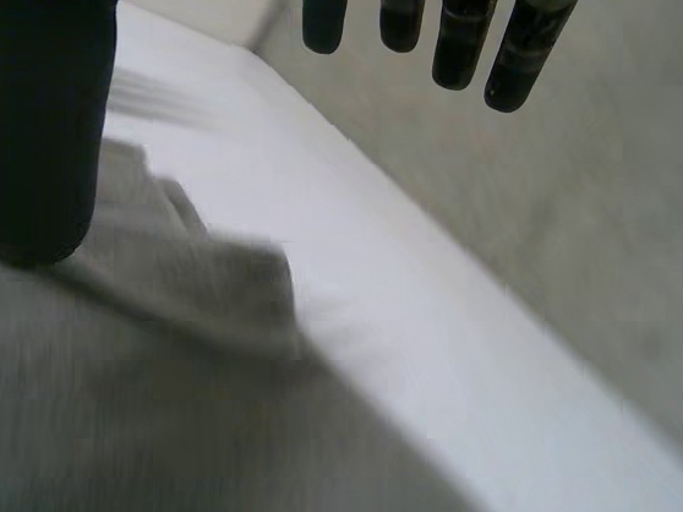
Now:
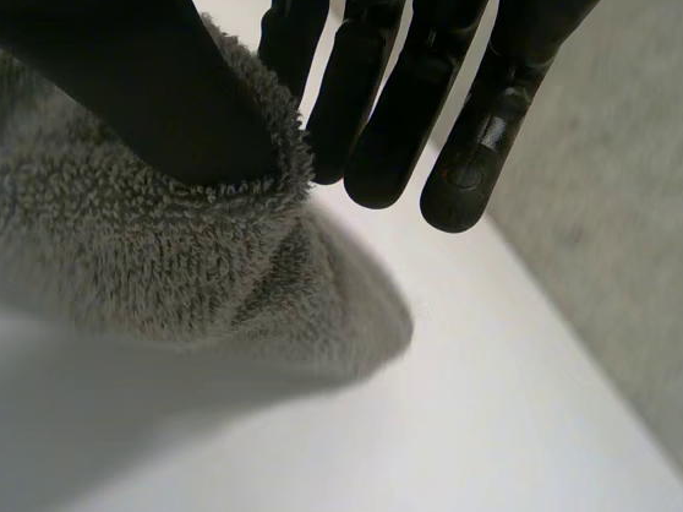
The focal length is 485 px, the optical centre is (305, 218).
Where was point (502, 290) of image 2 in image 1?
[586, 423]
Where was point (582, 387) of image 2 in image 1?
out of view
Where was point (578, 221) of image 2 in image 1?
[649, 324]
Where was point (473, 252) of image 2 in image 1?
[543, 382]
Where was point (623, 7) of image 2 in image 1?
[643, 102]
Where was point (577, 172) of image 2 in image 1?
[634, 271]
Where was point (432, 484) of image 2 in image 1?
out of view
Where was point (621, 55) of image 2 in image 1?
[653, 148]
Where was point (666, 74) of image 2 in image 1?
out of view
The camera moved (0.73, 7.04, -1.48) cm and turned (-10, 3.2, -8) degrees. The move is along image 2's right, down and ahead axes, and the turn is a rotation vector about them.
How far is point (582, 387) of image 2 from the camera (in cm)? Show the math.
Match in image 1: out of view, so can't triangulate
Estimated depth ~ 50.9 cm
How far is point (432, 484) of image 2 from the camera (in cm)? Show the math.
Match in image 1: out of view, so can't triangulate
Estimated depth ~ 30.6 cm
